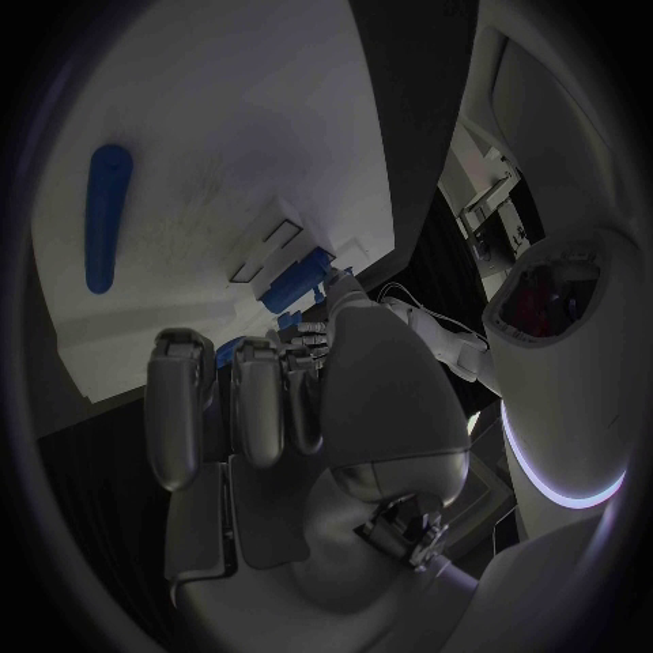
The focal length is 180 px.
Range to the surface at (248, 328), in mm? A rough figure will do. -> 276 millimetres.
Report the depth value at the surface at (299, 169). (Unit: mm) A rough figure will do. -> 83 millimetres.
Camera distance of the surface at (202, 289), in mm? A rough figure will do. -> 124 millimetres.
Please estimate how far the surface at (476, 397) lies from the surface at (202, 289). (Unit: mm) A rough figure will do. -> 1747 millimetres.
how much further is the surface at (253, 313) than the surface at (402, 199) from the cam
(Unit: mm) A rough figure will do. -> 61 millimetres.
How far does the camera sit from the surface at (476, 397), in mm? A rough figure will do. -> 1123 millimetres.
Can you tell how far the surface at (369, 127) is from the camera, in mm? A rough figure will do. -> 77 millimetres.
